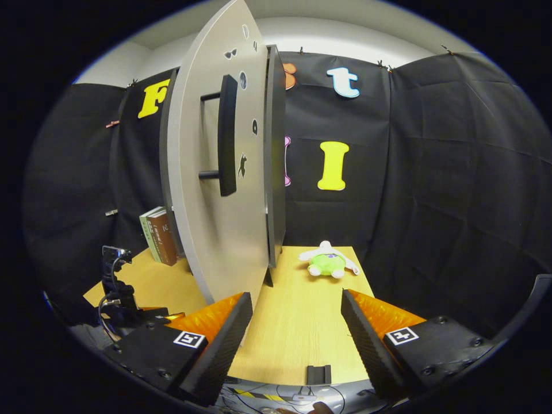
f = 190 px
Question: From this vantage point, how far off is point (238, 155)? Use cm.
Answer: 27.3 cm.

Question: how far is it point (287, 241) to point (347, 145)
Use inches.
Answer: 28.9 in.

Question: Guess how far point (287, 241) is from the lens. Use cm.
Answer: 109.7 cm.

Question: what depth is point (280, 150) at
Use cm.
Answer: 62.0 cm.

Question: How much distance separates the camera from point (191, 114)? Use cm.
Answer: 13.7 cm.

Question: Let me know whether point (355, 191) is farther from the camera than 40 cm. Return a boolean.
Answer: True

